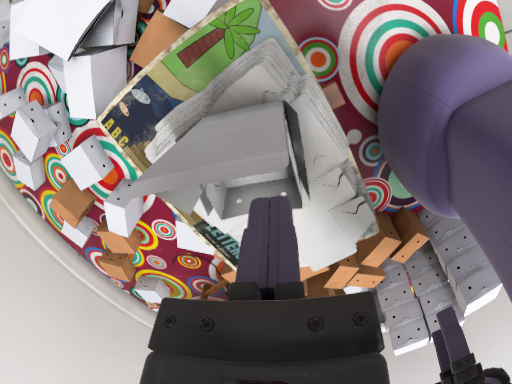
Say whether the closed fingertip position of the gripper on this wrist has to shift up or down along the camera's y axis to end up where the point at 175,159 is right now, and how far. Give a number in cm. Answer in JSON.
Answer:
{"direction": "up", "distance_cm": 3.4}

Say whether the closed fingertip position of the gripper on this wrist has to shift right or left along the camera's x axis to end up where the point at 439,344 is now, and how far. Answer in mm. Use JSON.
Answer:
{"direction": "right", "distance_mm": 204}

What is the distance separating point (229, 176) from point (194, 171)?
27 mm

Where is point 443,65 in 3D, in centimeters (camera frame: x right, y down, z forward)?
(31.6, -21.3, 26.8)

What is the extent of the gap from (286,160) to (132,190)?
10.6 centimetres

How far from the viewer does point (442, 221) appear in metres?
0.56

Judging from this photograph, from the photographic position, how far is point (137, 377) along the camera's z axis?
2.907 feet

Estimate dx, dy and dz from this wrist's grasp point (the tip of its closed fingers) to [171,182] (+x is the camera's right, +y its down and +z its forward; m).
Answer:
(-0.062, -0.015, 0.012)

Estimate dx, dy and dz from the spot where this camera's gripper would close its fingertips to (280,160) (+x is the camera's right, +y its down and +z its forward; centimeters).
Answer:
(0.5, -2.6, 0.0)

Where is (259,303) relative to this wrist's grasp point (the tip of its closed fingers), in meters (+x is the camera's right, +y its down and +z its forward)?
(-0.008, 0.025, -0.064)

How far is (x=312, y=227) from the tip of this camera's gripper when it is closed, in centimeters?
31.7

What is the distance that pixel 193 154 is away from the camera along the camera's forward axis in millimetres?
175

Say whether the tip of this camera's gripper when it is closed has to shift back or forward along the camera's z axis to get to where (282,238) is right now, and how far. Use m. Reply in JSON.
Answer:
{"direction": "back", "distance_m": 0.032}

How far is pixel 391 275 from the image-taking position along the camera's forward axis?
0.70 m

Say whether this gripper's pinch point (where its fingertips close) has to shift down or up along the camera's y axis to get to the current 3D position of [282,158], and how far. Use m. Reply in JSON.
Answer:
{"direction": "up", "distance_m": 0.028}

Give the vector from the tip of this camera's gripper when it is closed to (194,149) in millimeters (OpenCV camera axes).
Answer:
(-59, -44, 58)

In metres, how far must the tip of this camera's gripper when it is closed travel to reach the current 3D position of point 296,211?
0.28

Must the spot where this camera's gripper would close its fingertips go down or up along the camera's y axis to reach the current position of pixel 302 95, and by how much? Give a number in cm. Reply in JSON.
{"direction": "up", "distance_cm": 13.8}

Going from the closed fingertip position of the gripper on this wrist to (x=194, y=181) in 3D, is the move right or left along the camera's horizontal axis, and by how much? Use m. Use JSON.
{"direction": "left", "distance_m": 0.045}
